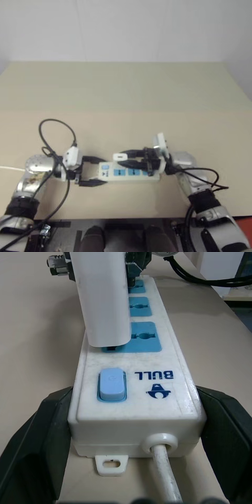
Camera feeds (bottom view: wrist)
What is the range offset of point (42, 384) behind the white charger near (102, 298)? 4.6 cm
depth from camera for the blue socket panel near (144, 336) 12.7 cm
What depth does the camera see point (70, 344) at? 17.2 cm
